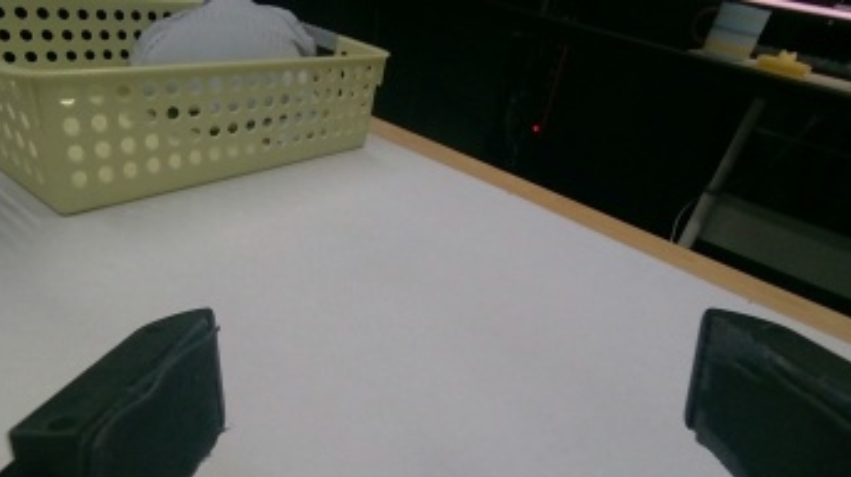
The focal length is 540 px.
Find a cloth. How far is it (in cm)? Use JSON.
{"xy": [221, 35], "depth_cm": 42.9}
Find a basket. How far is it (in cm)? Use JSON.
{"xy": [159, 124], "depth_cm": 32.6}
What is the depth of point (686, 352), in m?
0.309
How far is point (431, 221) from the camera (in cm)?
39.0
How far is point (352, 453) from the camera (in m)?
0.208
